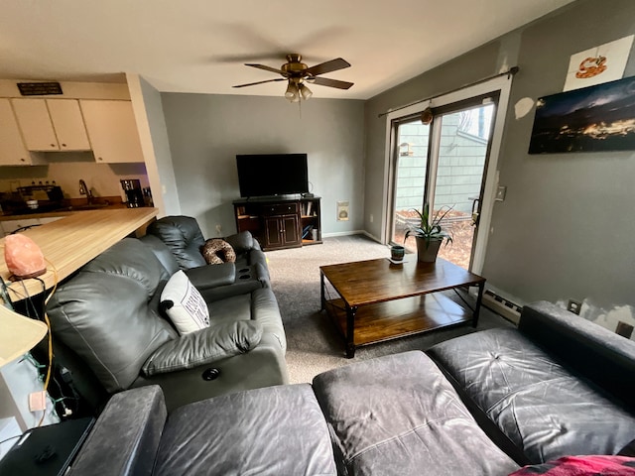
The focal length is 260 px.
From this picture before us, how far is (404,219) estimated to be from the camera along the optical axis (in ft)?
13.4

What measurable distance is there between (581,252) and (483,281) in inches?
24.4

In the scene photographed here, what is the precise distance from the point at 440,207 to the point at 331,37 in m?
2.27

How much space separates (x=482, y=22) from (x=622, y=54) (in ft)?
2.82

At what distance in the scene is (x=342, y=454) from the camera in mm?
878

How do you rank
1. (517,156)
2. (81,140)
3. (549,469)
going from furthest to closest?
1. (81,140)
2. (517,156)
3. (549,469)

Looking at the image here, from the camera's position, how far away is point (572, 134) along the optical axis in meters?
1.72

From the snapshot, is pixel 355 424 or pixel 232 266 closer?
pixel 355 424

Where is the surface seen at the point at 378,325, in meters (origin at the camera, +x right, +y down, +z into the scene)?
(0.49, 0.71, 2.09)

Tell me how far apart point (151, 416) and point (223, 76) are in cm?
323

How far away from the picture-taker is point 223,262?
2432 mm

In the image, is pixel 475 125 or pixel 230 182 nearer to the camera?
pixel 475 125

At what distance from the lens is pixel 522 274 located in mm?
2164

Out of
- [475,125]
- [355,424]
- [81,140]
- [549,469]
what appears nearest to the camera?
[549,469]

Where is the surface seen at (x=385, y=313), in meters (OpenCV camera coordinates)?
(0.59, 0.66, 2.24)

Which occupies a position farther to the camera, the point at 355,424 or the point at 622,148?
the point at 622,148

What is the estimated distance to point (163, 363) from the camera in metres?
1.08

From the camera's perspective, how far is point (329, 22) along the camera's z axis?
6.08ft

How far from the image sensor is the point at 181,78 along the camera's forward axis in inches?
116

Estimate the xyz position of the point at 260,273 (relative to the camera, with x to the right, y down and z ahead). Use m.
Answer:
(-0.46, 0.28, 2.07)

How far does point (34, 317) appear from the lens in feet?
3.56

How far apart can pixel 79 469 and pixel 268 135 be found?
13.1 ft

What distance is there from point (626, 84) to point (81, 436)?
3.08 metres
